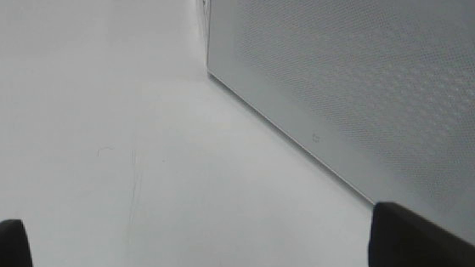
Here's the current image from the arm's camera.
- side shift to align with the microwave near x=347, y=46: right by 12.8 centimeters
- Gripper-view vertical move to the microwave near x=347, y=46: up
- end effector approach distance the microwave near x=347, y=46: 25.9 centimeters
